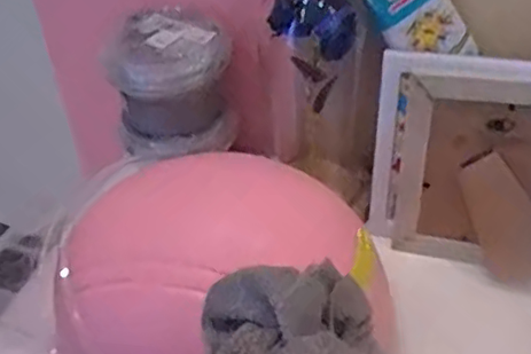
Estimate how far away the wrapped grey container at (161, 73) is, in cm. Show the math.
Endpoints: (169, 8), (169, 157)
Actual size ≈ 13.5 cm
Apparent size = 157 - 8 = 149 px
Focal length ≈ 670 px
Distance = focal length × actual size / apparent size = 670 × 13.5 / 149 = 60.7 cm
